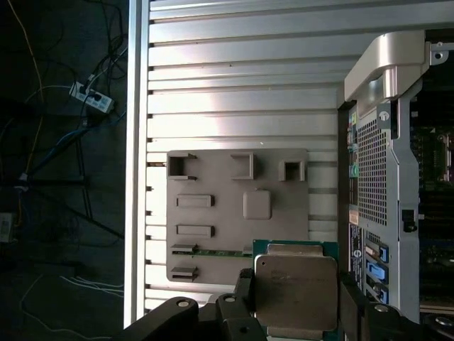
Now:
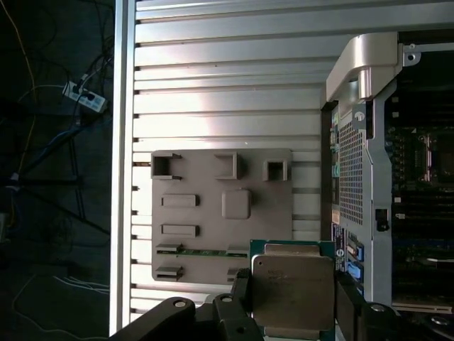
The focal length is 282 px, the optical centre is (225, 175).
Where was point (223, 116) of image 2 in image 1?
[238, 116]
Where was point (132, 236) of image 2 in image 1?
[146, 237]
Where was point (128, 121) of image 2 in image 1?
[142, 122]
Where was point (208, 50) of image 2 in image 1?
[223, 49]
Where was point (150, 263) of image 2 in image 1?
[164, 263]
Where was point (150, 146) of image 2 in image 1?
[163, 146]
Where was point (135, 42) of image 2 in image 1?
[148, 43]
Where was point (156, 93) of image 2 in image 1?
[170, 93]
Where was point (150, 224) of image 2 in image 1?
[164, 225]
